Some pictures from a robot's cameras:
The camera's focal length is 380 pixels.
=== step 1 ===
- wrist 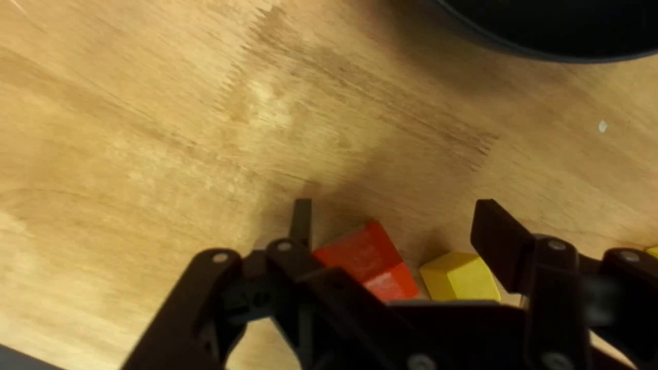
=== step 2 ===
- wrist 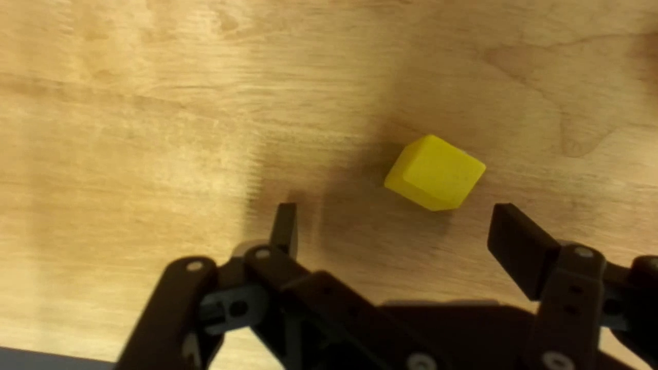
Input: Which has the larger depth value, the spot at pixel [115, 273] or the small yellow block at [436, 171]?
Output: The spot at pixel [115, 273]
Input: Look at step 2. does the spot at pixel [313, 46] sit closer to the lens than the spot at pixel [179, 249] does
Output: Yes
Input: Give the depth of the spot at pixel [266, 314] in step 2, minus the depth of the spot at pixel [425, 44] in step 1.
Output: -7.1 centimeters
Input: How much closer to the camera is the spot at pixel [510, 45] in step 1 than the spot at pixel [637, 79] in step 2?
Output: 3.2 centimeters
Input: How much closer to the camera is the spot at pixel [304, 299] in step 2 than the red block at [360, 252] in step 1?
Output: 8.7 centimeters
